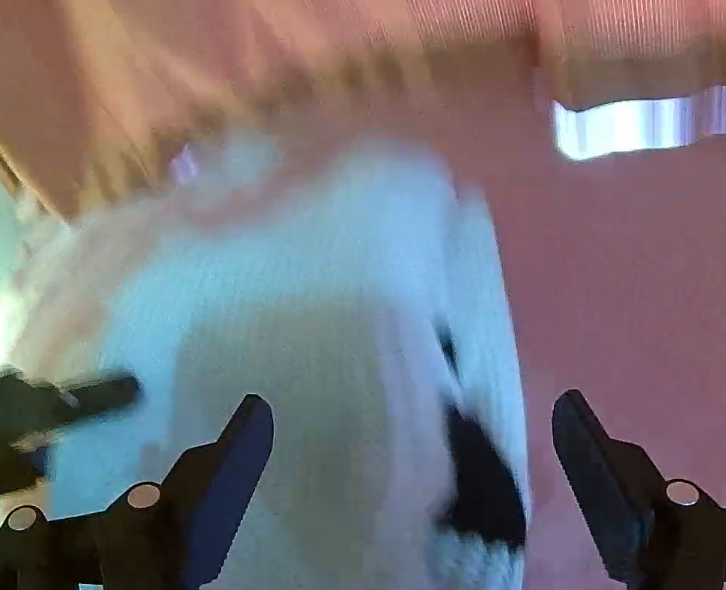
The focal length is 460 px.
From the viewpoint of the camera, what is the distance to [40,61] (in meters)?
0.374

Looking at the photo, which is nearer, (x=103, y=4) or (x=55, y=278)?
(x=103, y=4)

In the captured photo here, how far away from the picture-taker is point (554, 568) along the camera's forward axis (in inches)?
6.05

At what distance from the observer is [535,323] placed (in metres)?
0.235

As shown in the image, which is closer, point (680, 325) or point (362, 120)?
point (680, 325)

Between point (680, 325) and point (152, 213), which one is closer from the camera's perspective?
point (680, 325)

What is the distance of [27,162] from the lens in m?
0.438

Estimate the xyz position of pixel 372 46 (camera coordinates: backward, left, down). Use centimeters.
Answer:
(-36.8, -0.4, -22.1)

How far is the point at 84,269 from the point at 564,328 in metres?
0.504

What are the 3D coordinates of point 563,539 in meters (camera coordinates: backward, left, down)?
(-0.160, -0.081, 0.104)

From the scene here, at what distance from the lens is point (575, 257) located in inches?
9.95

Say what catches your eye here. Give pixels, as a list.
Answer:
- garment [322,350]

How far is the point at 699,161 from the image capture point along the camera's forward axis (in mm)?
258

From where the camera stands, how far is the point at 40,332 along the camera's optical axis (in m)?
0.432

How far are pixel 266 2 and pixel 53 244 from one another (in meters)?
0.471

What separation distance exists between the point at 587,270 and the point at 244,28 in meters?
0.355

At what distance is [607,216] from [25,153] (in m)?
0.606

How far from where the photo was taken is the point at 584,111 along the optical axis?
11.71 inches
